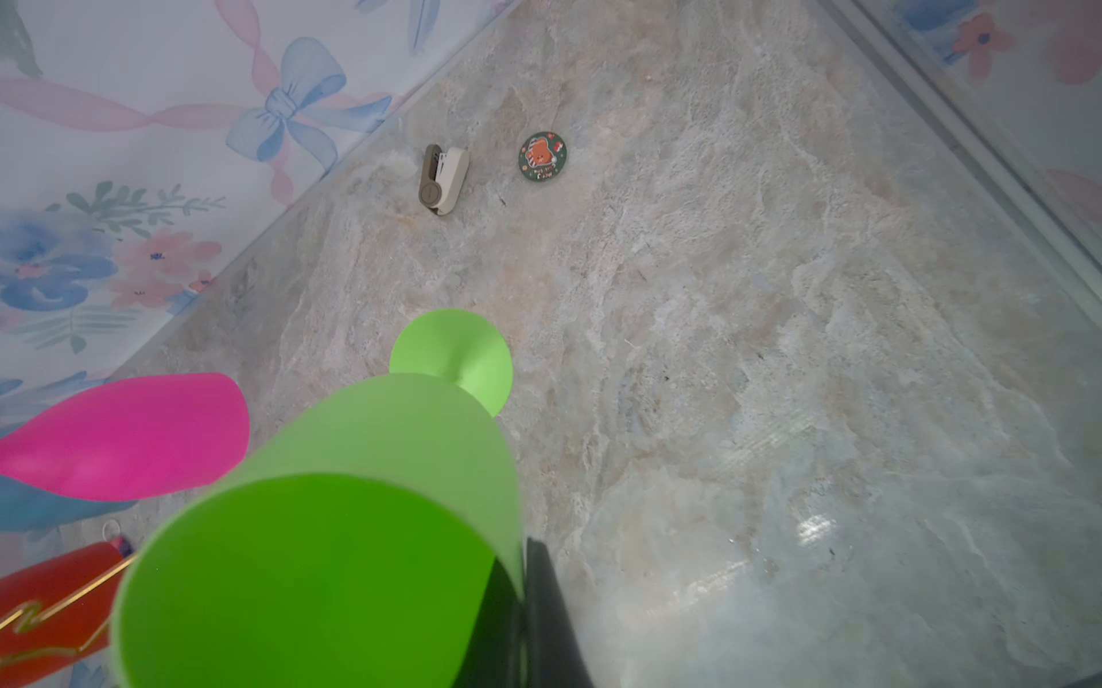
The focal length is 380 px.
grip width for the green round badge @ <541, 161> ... 50 mm.
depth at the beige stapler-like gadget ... 402 mm.
